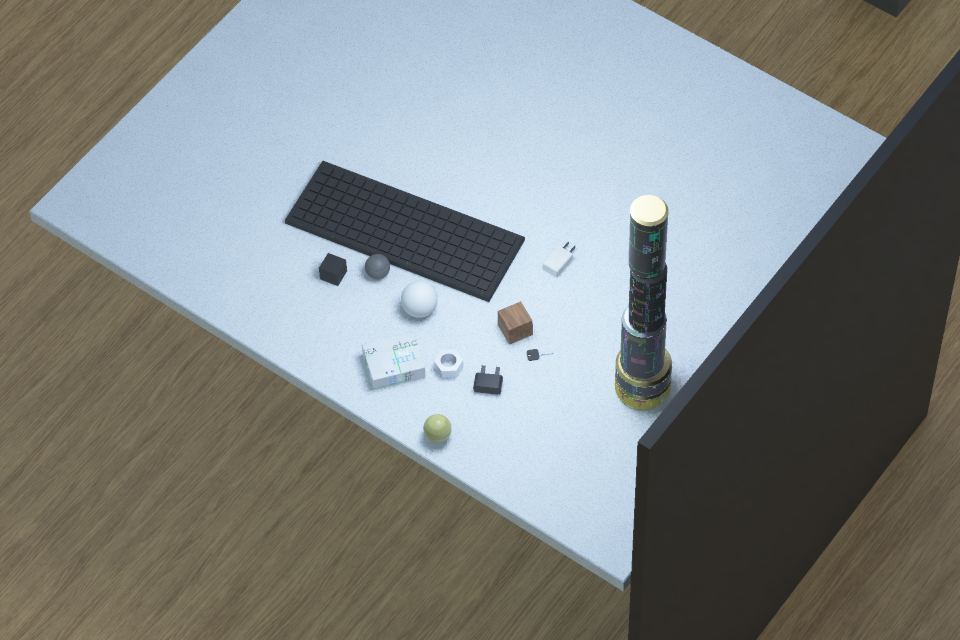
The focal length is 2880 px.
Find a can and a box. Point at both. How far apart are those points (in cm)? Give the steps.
Can: at (648, 236), depth ≈ 400.9 cm
Box: at (393, 360), depth ≈ 438.4 cm
Difference across the image ≈ 40.7 cm
Depth difference = 438.4 − 400.9 = 37.5 cm
Total distance = √(difference across the image² + depth difference²) = √(40.7² + 37.5²) = 55.3 cm
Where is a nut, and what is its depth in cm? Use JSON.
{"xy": [448, 357], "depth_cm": 440.8}
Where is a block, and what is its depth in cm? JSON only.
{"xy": [333, 269], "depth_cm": 447.6}
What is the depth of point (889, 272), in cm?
442.6
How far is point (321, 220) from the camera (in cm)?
454.7
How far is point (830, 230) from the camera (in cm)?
402.8
